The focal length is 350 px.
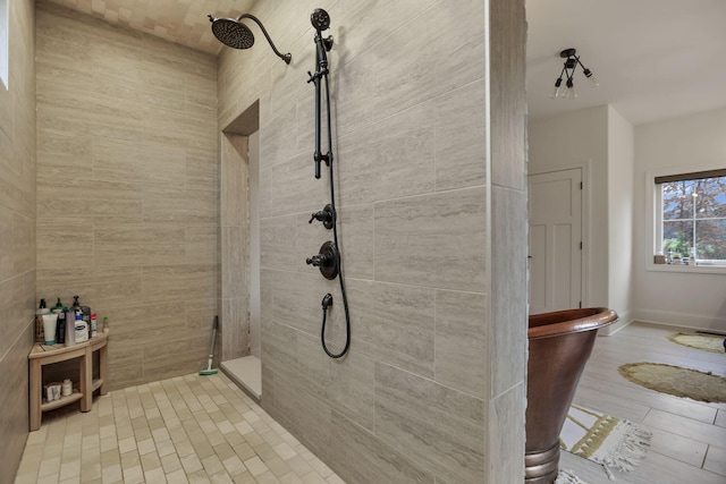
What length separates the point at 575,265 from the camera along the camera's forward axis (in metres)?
4.28

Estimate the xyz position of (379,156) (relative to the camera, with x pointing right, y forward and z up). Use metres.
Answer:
(0.07, 1.41, 0.34)

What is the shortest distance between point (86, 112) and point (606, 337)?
5.42 meters

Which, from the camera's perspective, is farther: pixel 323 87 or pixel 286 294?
pixel 286 294

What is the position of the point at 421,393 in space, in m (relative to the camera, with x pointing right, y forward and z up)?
(0.21, 1.24, -0.53)

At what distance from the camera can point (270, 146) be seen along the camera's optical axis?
221 centimetres

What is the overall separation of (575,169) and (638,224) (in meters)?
1.43

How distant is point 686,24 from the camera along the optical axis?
2619 millimetres

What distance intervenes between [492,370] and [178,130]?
2937mm

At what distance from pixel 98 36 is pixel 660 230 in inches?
255

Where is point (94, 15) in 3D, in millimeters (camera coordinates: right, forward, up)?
(-1903, 2496, 1610)

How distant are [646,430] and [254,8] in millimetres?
3598

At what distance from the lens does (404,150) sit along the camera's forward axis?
1299 millimetres

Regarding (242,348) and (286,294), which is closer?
(286,294)

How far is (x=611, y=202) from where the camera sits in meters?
4.14

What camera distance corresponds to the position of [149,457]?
1803 millimetres

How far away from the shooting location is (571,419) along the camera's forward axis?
219cm

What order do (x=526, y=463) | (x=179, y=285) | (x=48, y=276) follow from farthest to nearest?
(x=179, y=285) → (x=48, y=276) → (x=526, y=463)

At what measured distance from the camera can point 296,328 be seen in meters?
1.95

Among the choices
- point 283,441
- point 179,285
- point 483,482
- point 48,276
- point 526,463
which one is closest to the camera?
point 483,482

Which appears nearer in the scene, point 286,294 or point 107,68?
point 286,294

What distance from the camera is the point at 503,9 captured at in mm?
1078

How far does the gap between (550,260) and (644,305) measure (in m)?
1.58
